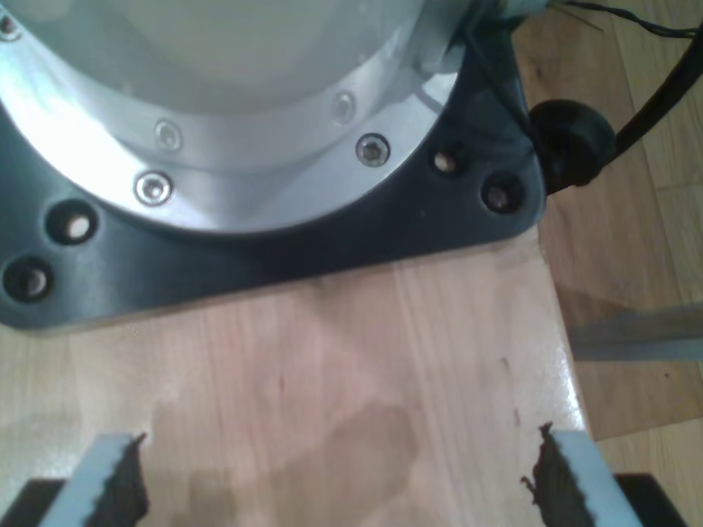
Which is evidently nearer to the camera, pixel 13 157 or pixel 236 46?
pixel 236 46

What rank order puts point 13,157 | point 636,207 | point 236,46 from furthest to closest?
point 636,207 > point 13,157 > point 236,46

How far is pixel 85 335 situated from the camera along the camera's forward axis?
174mm

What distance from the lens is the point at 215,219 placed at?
0.166 meters

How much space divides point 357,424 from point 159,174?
0.080 m

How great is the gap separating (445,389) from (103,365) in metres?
0.088

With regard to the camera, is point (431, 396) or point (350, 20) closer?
point (350, 20)

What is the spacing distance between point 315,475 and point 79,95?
0.107 meters

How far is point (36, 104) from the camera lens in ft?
0.540

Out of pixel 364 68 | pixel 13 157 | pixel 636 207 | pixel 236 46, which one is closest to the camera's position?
pixel 236 46

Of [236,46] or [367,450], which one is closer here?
[236,46]

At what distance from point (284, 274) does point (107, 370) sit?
0.050m

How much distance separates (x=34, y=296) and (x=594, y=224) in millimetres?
891

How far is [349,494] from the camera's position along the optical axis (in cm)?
17.5

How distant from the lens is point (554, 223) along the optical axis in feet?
3.126

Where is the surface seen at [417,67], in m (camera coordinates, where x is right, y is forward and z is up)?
(0.016, 0.171, 0.049)

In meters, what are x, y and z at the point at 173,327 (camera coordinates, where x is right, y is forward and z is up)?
(-0.046, 0.176, -0.017)

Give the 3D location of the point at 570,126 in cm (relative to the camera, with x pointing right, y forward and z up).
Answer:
(5.8, 18.1, 3.6)

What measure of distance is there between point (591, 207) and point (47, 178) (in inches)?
35.03

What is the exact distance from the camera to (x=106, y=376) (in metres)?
0.173

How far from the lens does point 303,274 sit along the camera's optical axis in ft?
0.584

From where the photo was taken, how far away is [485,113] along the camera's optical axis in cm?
18.8

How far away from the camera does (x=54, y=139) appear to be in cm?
16.4
